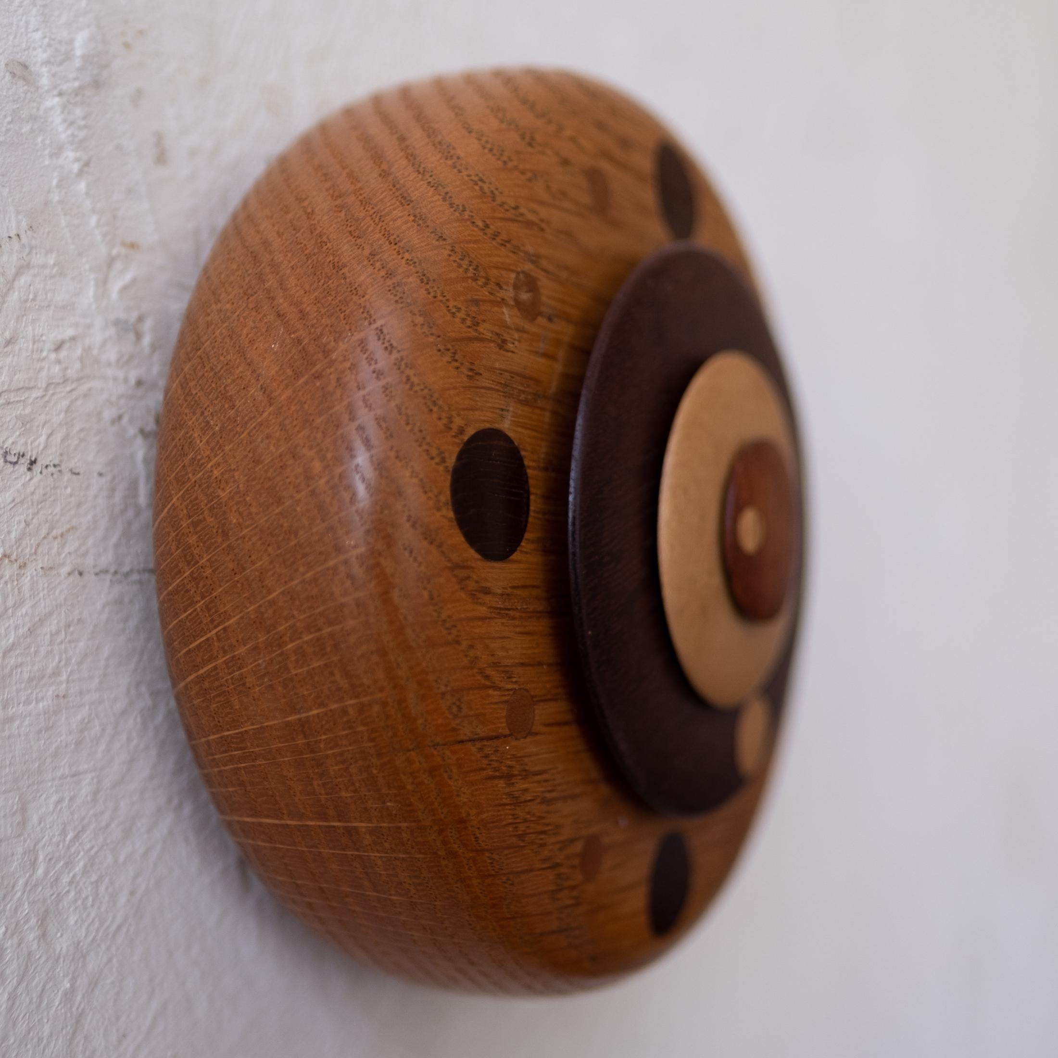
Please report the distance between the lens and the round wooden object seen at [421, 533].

Looks like 17.8 centimetres.

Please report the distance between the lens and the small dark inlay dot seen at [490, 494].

Looks like 18.8 centimetres.

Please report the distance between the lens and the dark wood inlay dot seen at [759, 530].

Looks like 22.7 centimetres.

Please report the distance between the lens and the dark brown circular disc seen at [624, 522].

Looks like 20.3 centimetres.

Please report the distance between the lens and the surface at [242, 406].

Looks like 18.5 centimetres.

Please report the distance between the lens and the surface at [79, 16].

Looks like 19.9 centimetres.

